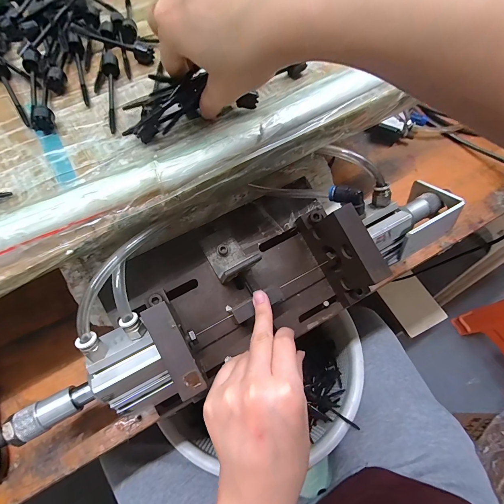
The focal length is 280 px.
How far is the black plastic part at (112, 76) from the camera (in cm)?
25.4
